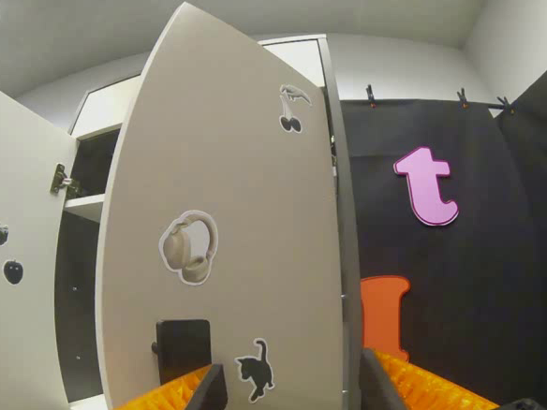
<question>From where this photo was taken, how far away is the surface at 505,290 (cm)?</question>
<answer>Estimated at 63.9 centimetres.</answer>
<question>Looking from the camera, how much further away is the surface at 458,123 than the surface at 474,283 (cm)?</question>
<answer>19.8 centimetres farther.</answer>
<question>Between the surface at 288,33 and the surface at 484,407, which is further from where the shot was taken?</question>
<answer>The surface at 288,33, by depth.</answer>
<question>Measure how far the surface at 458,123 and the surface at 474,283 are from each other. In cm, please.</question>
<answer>Around 61.2 centimetres.</answer>
